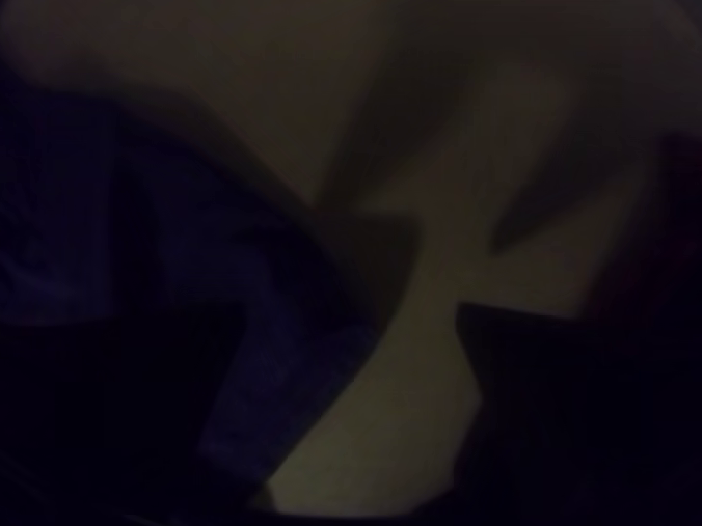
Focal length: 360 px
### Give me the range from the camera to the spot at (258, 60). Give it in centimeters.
approximately 12.6 centimetres

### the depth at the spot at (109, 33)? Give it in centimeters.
approximately 12.6 centimetres

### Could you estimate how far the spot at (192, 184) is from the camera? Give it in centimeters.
approximately 13.2 centimetres

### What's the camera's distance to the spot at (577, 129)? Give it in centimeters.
approximately 12.2 centimetres

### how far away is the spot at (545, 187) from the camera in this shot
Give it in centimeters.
approximately 12.7 centimetres

